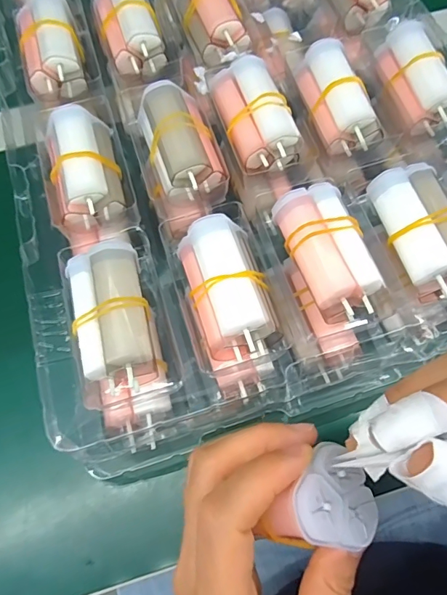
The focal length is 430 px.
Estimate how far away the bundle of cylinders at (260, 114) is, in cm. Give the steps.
Opposite edges: (237, 57), (284, 167)
Physical span ≈ 6.9 cm
Apparent span = √((284 - 237)² + (167 - 57)²) = 120 px
Distance = focal length · physical span / apparent span = 430 · 6.9 / 120 = 24.7 cm
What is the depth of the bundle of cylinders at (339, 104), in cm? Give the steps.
Opposite edges: (317, 40), (365, 150)
Physical span ≈ 7.1 cm
Apparent span = √((365 - 317)² + (150 - 40)²) = 120 px
Distance = focal length · physical span / apparent span = 430 · 7.1 / 120 = 25.4 cm
